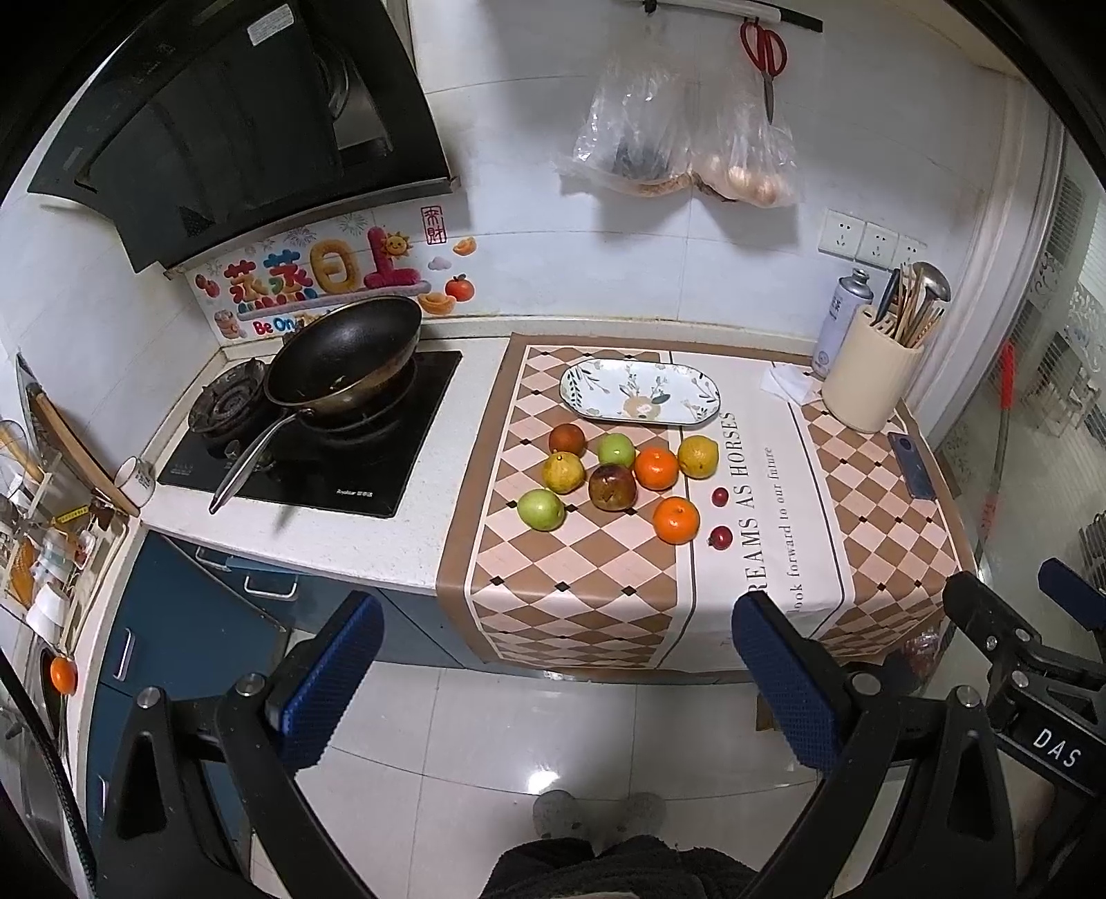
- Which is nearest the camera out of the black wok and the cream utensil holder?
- the cream utensil holder
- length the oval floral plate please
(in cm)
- 28.4cm
